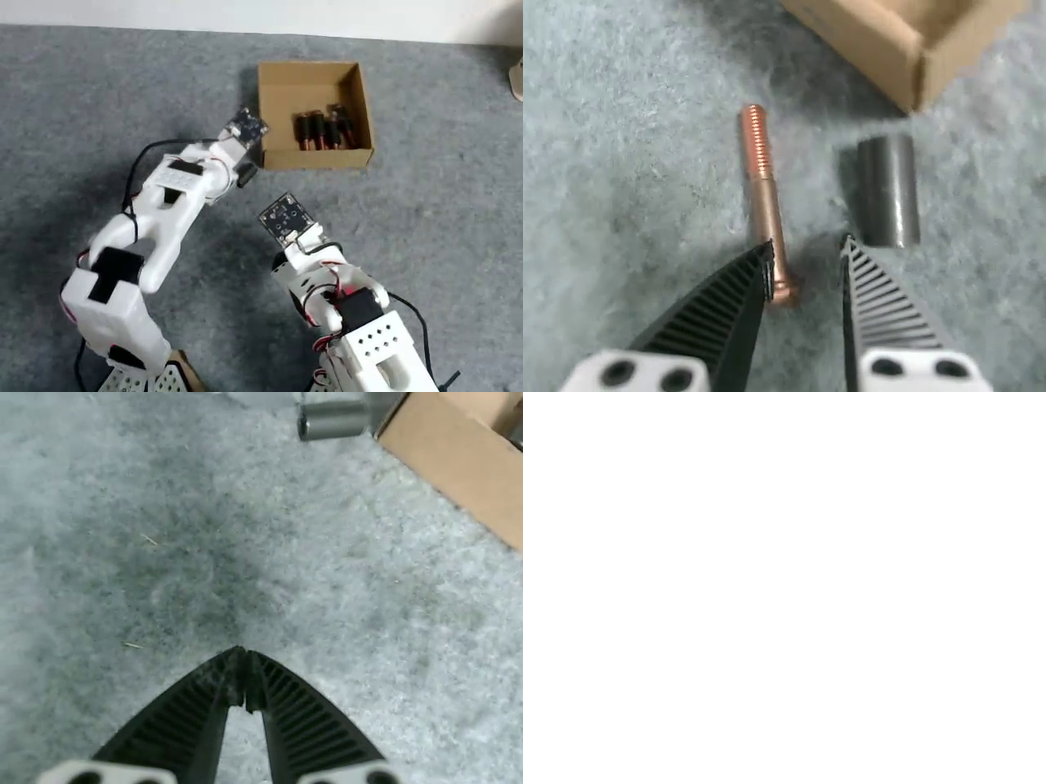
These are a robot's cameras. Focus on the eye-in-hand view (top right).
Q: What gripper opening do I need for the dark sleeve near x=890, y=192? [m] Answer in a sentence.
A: I'd put it at 0.022 m.
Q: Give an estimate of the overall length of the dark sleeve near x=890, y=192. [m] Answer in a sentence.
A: It's 0.035 m long.
